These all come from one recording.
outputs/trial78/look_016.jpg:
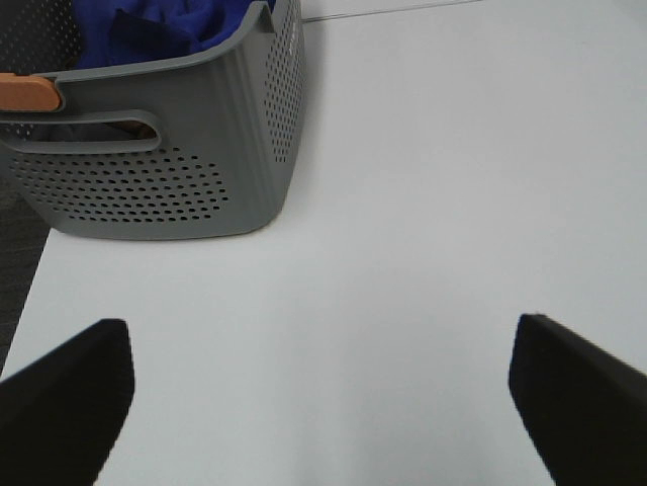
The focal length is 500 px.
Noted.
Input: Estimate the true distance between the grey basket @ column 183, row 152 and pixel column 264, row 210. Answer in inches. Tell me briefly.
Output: Best guess: 4.1 in.
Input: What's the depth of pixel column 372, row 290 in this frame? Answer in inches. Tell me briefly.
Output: Approximately 16.5 in.
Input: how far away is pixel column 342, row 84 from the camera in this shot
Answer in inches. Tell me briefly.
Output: Looks like 23.6 in.
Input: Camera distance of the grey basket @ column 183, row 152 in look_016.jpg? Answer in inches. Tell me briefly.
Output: Looks like 14.6 in.
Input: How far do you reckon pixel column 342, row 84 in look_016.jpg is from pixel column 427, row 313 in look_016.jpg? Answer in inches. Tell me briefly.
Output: Best guess: 12.4 in.
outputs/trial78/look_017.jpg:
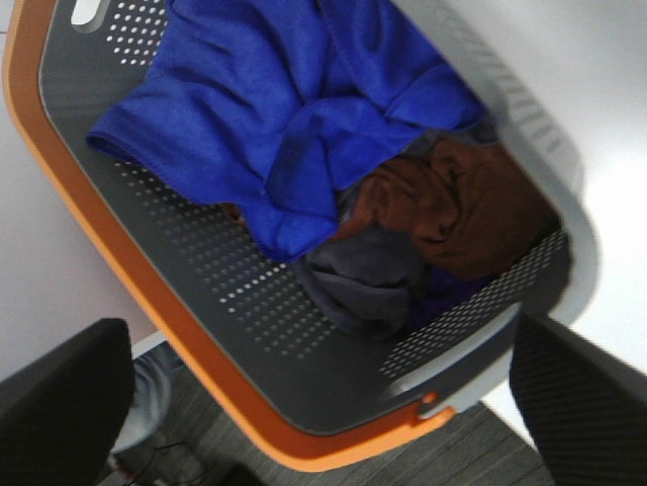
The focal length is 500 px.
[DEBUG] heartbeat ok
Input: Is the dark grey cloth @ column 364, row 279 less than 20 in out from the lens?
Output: Yes
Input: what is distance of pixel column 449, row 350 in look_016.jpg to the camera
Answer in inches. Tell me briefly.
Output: 15.0 in.
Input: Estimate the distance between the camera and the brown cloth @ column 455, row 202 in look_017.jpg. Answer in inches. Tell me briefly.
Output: Maybe 14.8 in.
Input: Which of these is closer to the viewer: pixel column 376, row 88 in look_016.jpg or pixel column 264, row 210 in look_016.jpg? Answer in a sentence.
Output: Pixel column 264, row 210 in look_016.jpg is the nearer one.
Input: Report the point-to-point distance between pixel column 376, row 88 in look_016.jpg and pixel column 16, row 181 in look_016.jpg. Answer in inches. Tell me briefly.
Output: About 15.0 in.
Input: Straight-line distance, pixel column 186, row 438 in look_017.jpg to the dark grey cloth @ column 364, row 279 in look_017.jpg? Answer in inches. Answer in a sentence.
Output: I'd say 75.7 in.
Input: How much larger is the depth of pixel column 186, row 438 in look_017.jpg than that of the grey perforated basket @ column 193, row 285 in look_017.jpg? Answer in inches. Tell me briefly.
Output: 65.0 in farther.
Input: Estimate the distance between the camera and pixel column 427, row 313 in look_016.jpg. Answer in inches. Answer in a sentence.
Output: The camera is 15.8 in from pixel column 427, row 313 in look_016.jpg.
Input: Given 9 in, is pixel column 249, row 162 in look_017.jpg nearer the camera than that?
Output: No
